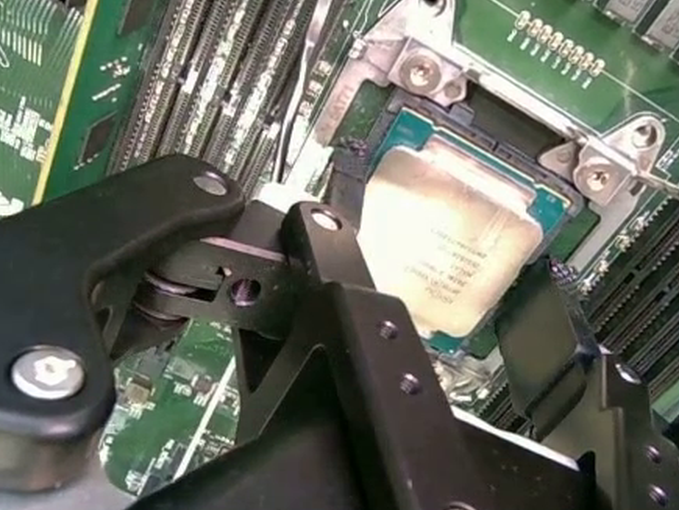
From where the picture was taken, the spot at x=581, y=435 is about 0.100m away.
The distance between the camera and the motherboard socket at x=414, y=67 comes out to 0.131m.
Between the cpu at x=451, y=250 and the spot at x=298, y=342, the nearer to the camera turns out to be the spot at x=298, y=342.
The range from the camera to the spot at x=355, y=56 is 0.133m.
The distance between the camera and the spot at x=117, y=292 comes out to 0.083m.
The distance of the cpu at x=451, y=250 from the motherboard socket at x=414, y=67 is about 0.043m.
